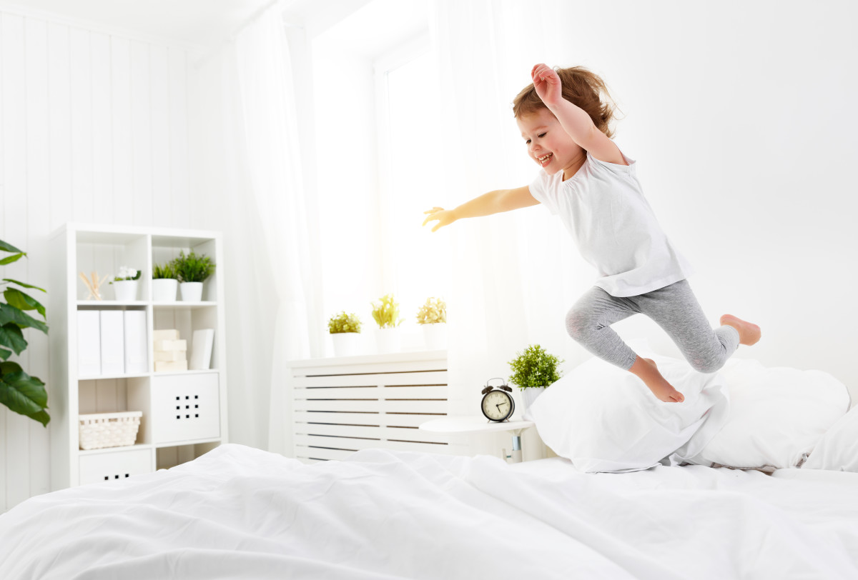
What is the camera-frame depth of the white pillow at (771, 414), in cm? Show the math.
Opposite edges: (693, 461), (847, 391)
True span across the line of sight: about 40.1 cm
Span in the image = sqrt((847 - 693)^2 + (461 - 391)^2) = 169 px
Focal length: about 700 px
Distance from the camera = focal length * true span / span in the image = 700 * 40.1 / 169 = 166.1 cm
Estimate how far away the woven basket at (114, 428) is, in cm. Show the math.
Opposite edges: (78, 432), (138, 428)
True span across the line of sight: about 27.6 cm
Span in the image = sqrt((138 - 78)^2 + (432 - 428)^2) = 60 px
Distance from the camera = focal length * true span / span in the image = 700 * 27.6 / 60 = 322.0 cm
